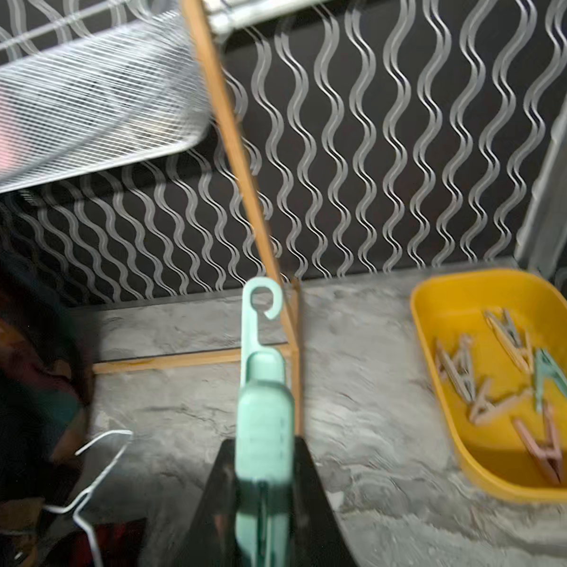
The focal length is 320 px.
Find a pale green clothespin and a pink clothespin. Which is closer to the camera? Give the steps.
Pale green clothespin: at (269, 548), depth ≈ 6.5 cm
Pink clothespin: at (546, 453), depth ≈ 32.2 cm
Compare the depths: 6.5 < 32.2
Closer: pale green clothespin
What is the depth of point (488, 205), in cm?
48.1
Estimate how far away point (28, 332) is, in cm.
47.4
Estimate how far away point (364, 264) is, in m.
0.577
